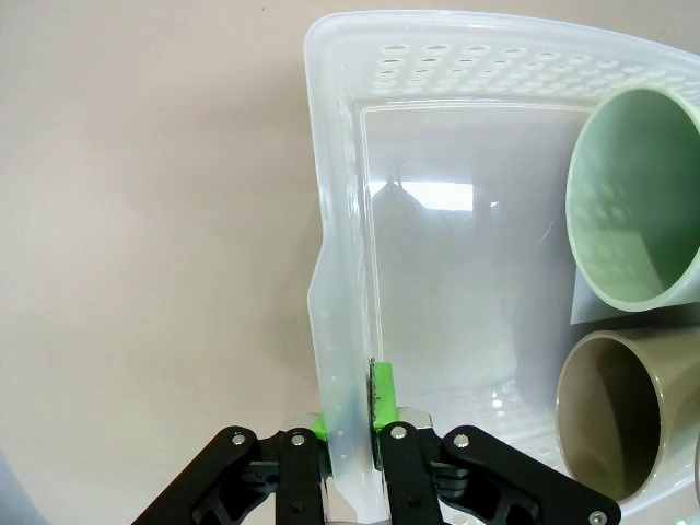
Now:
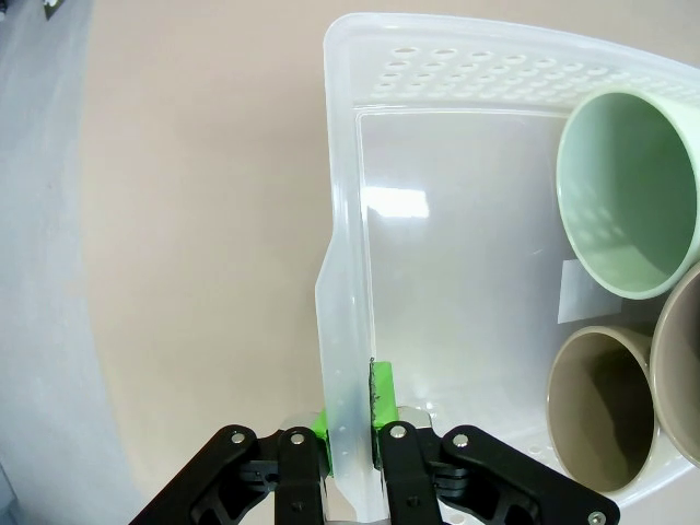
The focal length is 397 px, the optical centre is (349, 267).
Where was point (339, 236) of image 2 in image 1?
moved
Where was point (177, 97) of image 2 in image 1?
out of view
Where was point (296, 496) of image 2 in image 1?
on the gripper
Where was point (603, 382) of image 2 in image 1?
moved
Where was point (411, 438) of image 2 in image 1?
on the gripper
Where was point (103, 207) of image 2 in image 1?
out of view
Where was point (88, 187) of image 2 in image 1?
out of view
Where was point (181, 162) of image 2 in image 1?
out of view
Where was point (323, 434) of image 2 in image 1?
on the gripper
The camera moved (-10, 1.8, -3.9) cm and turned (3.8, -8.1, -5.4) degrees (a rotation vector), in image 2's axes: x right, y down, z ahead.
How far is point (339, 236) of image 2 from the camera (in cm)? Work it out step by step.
Same point in image 1: it moved, so can't triangulate
Depth by eye ≈ 11.5 cm
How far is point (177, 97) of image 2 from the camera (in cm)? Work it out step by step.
Same point in image 1: out of view, so can't triangulate
Depth by eye ≈ 25.0 cm
